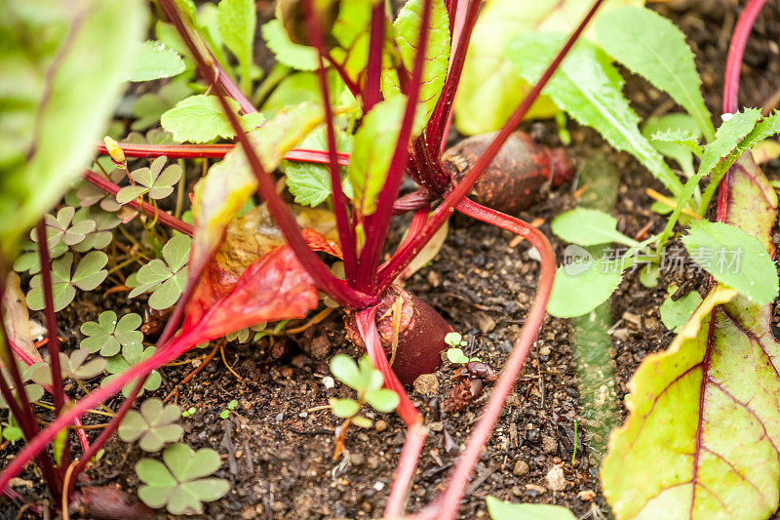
Which one's nearer, the exposed beet root seen at (510, 170) or the three-leaf clover seen at (180, 479)?
The three-leaf clover
Which one's nearer, pixel (90, 111) or pixel (300, 350)?
Pixel (90, 111)
Which one's nearer, pixel (763, 373) or pixel (78, 94)?
Pixel (78, 94)
